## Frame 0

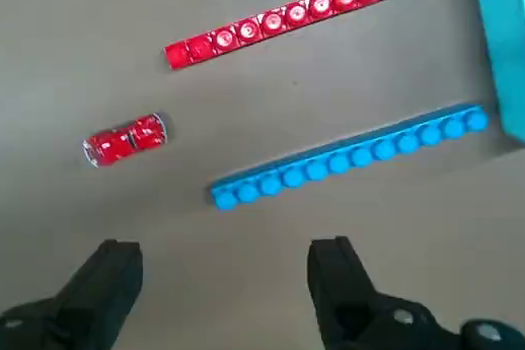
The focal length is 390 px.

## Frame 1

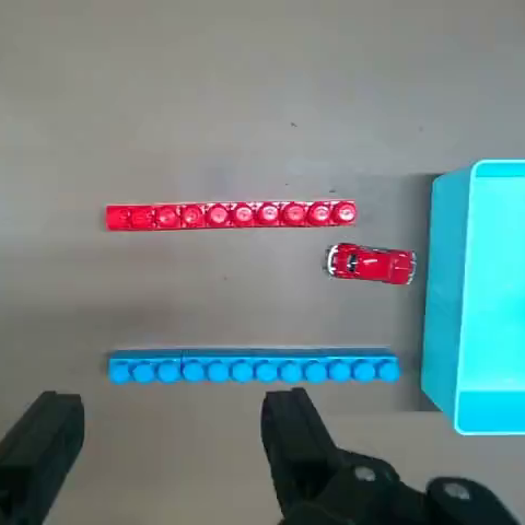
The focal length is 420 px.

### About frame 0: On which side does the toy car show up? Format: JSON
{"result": "left"}

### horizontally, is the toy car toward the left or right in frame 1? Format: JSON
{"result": "right"}

